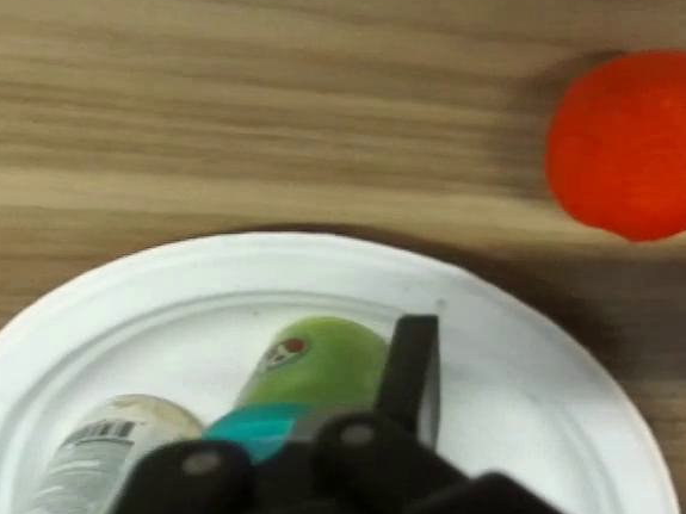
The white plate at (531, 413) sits 25.5 cm from the camera.
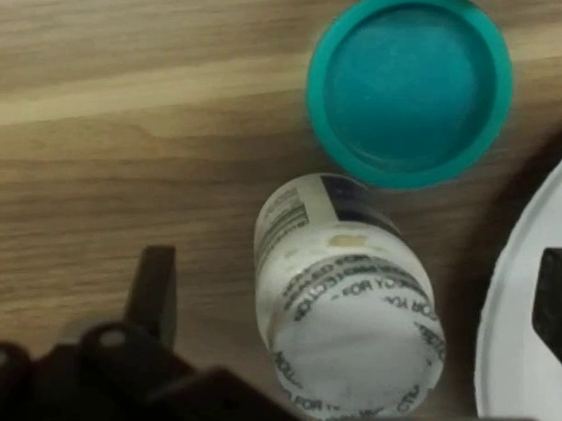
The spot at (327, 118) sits 17.1 cm from the camera.
